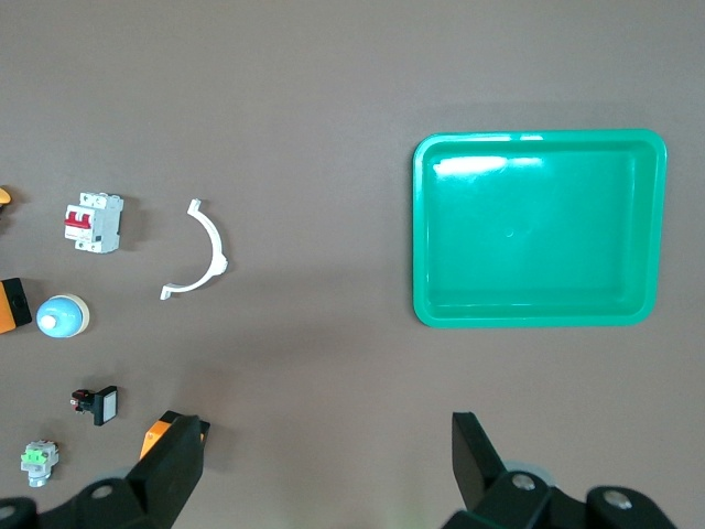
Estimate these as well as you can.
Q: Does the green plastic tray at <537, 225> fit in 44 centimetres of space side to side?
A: Yep
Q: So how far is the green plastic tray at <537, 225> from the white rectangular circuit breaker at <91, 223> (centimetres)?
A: 59.8 centimetres
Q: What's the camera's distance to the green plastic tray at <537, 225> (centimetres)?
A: 59.4 centimetres
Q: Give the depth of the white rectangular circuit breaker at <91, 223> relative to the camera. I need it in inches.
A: 21.6 inches
